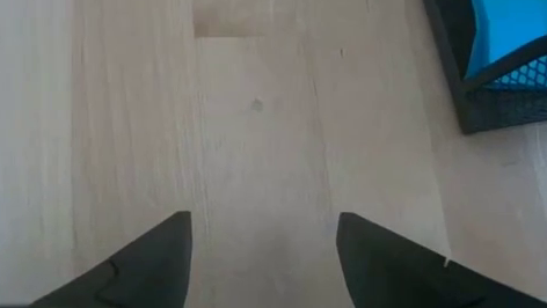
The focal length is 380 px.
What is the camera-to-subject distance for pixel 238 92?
148mm

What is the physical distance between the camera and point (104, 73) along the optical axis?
137mm

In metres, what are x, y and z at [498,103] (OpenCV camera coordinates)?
(0.093, -0.021, 0.167)

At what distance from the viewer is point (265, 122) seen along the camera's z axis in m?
0.15

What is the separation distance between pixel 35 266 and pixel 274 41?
12.2 centimetres

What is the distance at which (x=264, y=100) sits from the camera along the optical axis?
0.493 feet

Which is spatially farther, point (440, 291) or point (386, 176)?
point (386, 176)

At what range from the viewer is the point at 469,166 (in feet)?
0.54

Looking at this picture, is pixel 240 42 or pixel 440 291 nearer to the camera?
pixel 440 291

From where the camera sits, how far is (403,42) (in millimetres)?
174

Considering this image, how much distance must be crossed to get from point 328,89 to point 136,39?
79 millimetres

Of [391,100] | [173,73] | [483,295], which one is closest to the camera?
[483,295]

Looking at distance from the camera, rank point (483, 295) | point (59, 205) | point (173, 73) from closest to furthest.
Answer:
point (483, 295) < point (59, 205) < point (173, 73)

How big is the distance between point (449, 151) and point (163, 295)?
0.14 metres

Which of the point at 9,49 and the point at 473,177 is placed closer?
the point at 9,49

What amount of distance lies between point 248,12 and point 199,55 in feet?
0.10

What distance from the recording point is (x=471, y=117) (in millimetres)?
164

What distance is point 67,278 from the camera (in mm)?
115

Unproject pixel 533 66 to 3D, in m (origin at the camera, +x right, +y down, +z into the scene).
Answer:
(0.097, -0.033, 0.153)

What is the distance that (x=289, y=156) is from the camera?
147 mm

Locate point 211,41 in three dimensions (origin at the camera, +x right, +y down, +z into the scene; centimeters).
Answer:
(-2.5, -4.5, 15.2)

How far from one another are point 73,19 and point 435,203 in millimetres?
159

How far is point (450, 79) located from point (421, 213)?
0.06m
